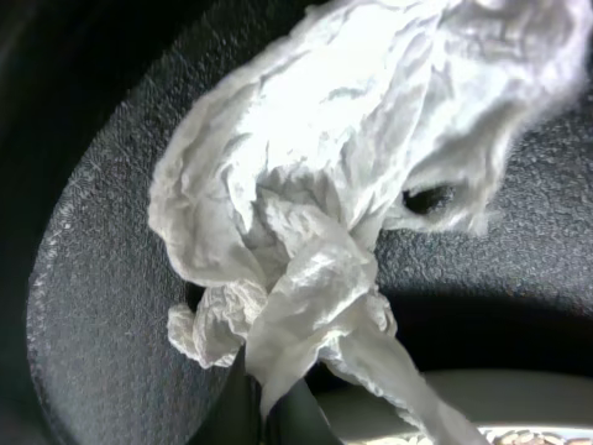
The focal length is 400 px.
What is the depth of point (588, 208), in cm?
8.0
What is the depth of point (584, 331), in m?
0.099
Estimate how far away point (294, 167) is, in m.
0.083
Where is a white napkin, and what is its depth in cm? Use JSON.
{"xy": [379, 106], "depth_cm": 7.5}
